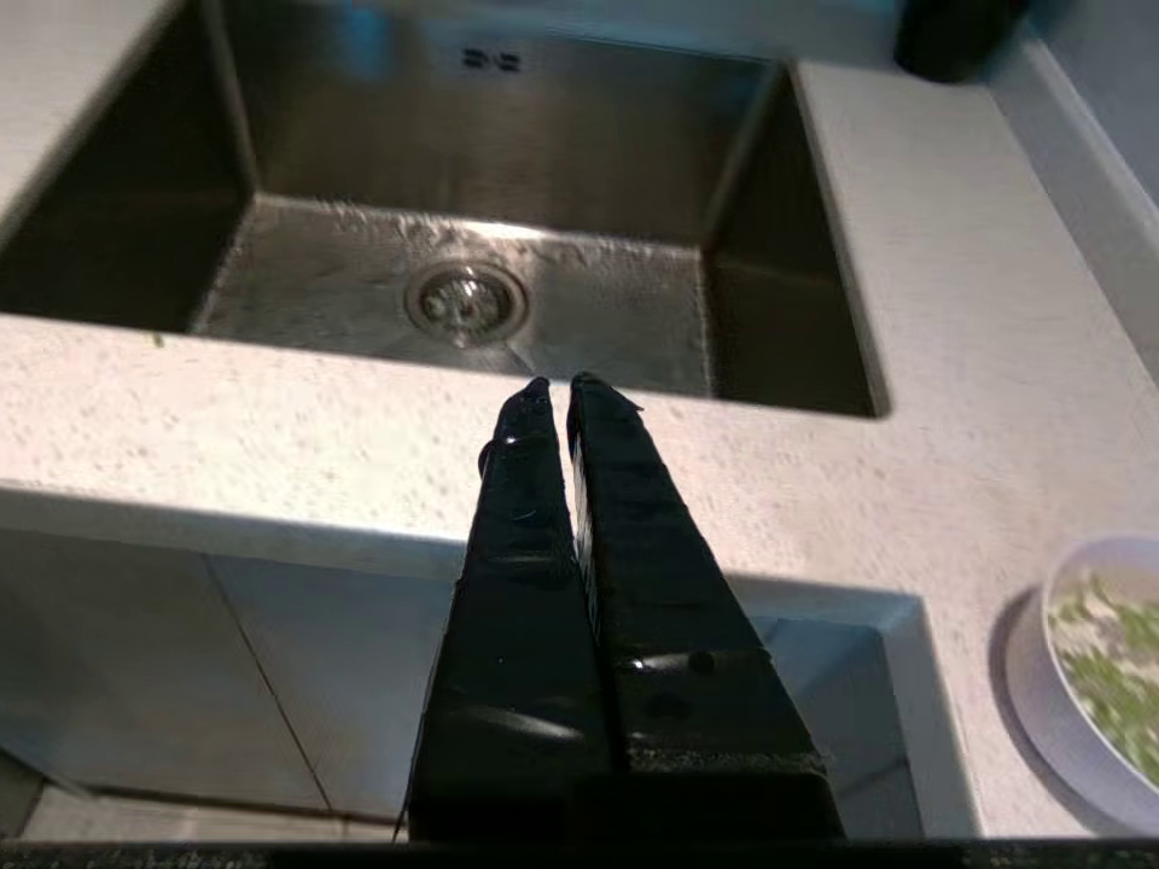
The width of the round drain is 0.110m.
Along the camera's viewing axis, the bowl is 0.310m out.
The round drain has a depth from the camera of 0.714m.
